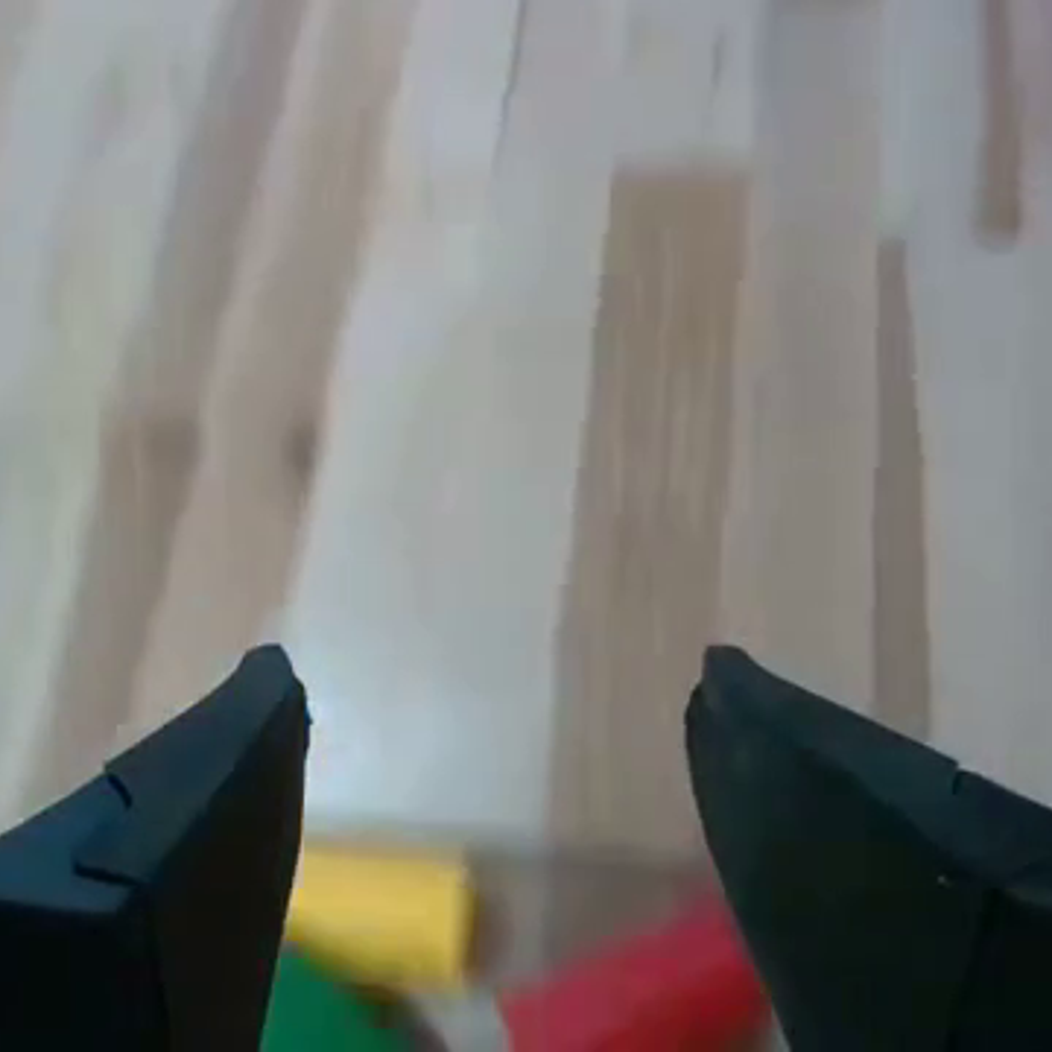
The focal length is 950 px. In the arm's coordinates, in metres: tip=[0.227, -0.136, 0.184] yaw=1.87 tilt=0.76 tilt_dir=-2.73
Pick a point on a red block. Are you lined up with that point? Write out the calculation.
Red block: at (661, 980)
Where the gripper would land if it went straight down: (510, 846)
Gap right in the picture ~ 0.035 m
Gap up in the picture ~ -0.035 m
Picture right, in the arm's axes = (cos(yaw), sin(yaw)) = (cos(1.87), sin(1.87)) = (-0.295, 0.956)
Picture up, in the arm's axes = (-sin(yaw), cos(yaw)) = (-0.956, -0.295)
Move = gap right * picture right + gap up * picture up = 0.035 * (-0.295, 0.956) + (-0.035) * (-0.956, -0.295) = (0.023, 0.044) m
New position = tip + move = (0.227, -0.136) + (0.023, 0.044) = (0.250, -0.092) m
Distance to move = sqrt(0.023**2 + 0.044**2) = 0.050 m
Lined up (within 0.02 m)? 0.050 >= 0.02, so no
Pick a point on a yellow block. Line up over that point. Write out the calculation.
Yellow block: at (384, 913)
Where the gripper would land if it went straight down: (510, 846)
Gap right in the picture ~ -0.033 m
Gap up in the picture ~ -0.019 m
Picture right, in the arm's axes = (cos(yaw), sin(yaw)) = (cos(1.87), sin(1.87)) = (-0.295, 0.956)
Picture up, in the arm's axes = (-sin(yaw), cos(yaw)) = (-0.956, -0.295)
Move = gap right * picture right + gap up * picture up = -0.033 * (-0.295, 0.956) + (-0.019) * (-0.956, -0.295) = (0.028, -0.026) m
New position = tip + move = (0.227, -0.136) + (0.028, -0.026) = (0.255, -0.162) m
Distance to move = sqrt(0.028**2 + (-0.026)**2) = 0.038 m
Lined up to begin with (within 0.02 m)? 0.038 >= 0.02, so no
